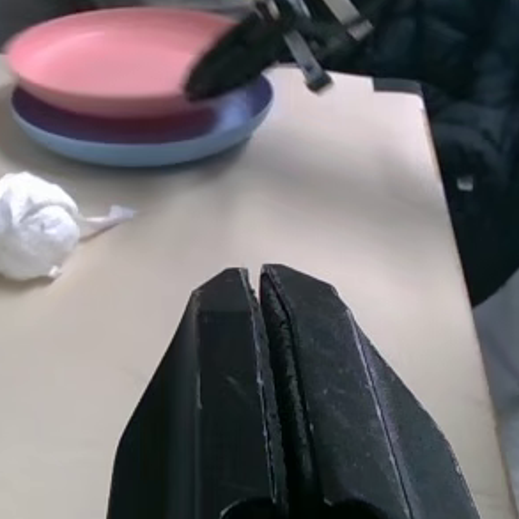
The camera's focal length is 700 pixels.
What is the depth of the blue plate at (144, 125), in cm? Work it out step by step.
Real size ~ 15.5 cm
Edge pixels: (24, 131), (263, 120)
Size in the image = sqrt((263 - 24)**2 + (131 - 120)**2) = 239 px
Depth = focal length * real size / size in the image = 700 * 15.5 / 239 = 45.4 cm
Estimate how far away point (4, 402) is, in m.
0.283
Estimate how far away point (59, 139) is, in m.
0.439
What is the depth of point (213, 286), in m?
0.086
